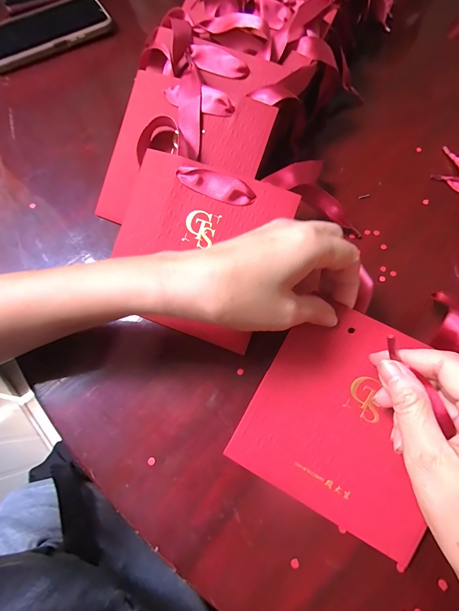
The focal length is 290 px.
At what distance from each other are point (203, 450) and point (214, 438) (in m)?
0.012

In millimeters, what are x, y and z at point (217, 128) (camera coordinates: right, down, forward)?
(-11, -157, 261)

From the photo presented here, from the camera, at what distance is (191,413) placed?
23.5 cm

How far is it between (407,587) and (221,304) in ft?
0.749

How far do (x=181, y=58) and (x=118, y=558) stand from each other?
489mm

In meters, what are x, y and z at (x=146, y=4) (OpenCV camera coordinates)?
(-0.150, -0.543, 0.530)

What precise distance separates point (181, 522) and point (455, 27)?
64.7cm

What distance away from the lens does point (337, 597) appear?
19.5 centimetres

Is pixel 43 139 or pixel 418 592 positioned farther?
pixel 43 139

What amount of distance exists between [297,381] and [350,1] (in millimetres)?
398

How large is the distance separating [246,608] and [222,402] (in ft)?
0.421

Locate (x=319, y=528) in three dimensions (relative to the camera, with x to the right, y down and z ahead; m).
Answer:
(0.063, 0.157, 0.207)

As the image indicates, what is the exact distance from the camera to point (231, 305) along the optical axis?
14.9 centimetres

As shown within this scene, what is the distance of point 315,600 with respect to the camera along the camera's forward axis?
19.4 centimetres

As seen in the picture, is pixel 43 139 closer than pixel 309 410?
No

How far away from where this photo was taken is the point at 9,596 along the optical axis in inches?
7.07

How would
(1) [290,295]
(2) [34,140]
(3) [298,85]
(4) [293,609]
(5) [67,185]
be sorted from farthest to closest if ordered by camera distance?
1. (2) [34,140]
2. (5) [67,185]
3. (3) [298,85]
4. (4) [293,609]
5. (1) [290,295]

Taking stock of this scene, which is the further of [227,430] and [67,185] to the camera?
[67,185]

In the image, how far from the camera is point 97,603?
20.7cm

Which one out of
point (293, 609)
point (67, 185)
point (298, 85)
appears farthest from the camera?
point (67, 185)

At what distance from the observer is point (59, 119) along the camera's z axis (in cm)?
37.4

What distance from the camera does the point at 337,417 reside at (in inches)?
8.37

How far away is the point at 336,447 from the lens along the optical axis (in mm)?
211
